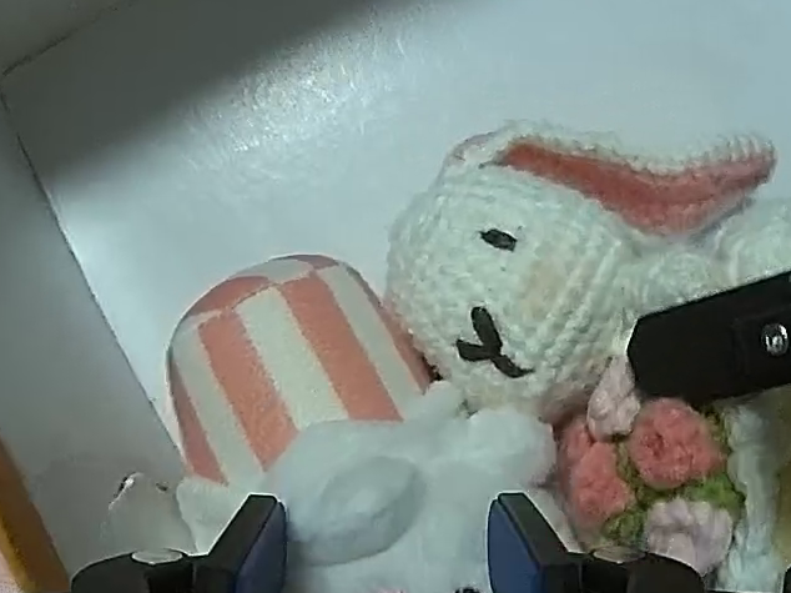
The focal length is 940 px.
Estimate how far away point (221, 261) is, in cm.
24.0
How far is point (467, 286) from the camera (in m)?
0.187
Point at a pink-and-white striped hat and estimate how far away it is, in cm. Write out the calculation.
Pixel: (287, 345)
Endpoints: (174, 408), (390, 317)
Size in the image = √((390 - 174)² + (408 - 317)²) = 234 px
Real size ≈ 4.9 cm
Distance from the camera = focal length × real size / size in the image = 940 × 4.9 / 234 = 19.7 cm
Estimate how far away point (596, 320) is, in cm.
18.0
